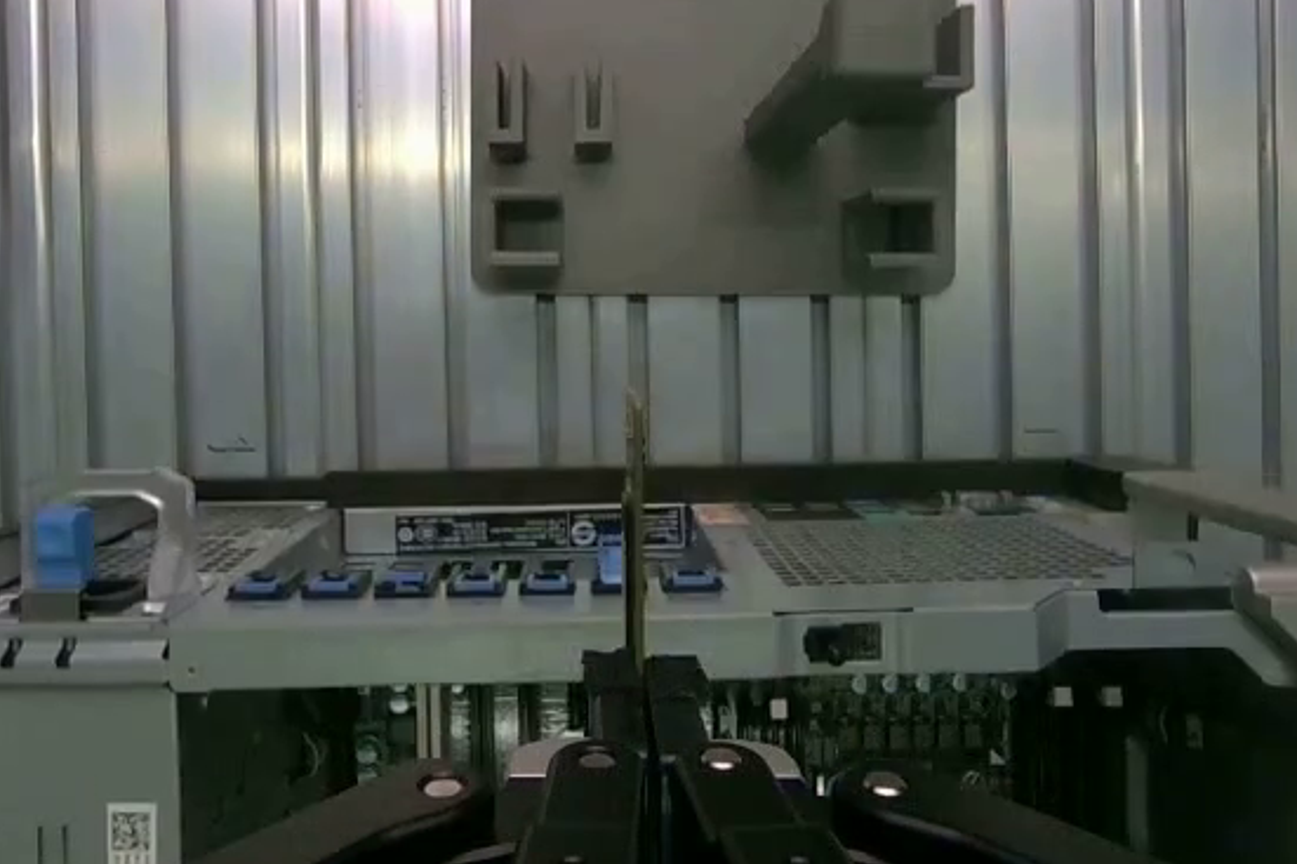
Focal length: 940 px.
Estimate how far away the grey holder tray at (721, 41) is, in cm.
38.1
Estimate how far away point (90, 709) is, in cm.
24.0
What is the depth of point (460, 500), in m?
0.390
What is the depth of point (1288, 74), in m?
0.404
